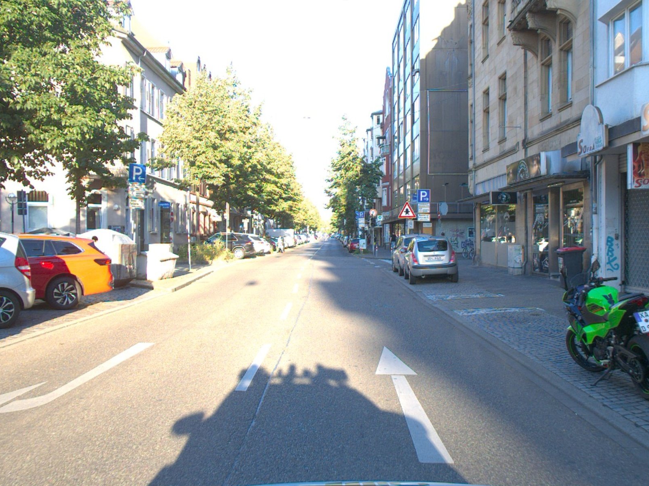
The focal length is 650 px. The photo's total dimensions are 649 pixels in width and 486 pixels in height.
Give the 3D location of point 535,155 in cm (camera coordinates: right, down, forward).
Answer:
(731, -291, 2249)

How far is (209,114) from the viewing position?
39725 mm

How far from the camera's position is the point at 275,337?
1023 cm

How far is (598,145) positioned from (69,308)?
1183 centimetres

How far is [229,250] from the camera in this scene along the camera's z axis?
39.5 m

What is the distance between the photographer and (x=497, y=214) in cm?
2776

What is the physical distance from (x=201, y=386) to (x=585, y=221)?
15400 millimetres

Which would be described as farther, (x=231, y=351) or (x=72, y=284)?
(x=72, y=284)

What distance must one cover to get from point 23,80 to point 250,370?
365 inches

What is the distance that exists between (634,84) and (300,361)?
10.0m

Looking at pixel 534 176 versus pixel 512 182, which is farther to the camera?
pixel 512 182

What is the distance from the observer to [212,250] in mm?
39100

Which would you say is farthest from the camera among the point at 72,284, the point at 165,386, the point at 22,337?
the point at 72,284

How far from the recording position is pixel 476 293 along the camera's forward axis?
1801 cm

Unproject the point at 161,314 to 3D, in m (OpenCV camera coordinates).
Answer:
(-3.27, 1.37, 13.26)

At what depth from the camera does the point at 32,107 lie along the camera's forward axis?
13.4m

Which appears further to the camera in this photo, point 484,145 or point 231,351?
point 484,145

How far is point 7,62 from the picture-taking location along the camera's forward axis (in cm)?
1341

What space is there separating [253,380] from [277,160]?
188 ft

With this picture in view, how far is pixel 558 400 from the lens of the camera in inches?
251

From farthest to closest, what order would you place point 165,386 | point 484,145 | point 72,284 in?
point 484,145 → point 72,284 → point 165,386

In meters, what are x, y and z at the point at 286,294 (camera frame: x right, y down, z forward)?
(-1.04, 1.33, 17.86)

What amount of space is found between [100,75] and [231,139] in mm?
26332
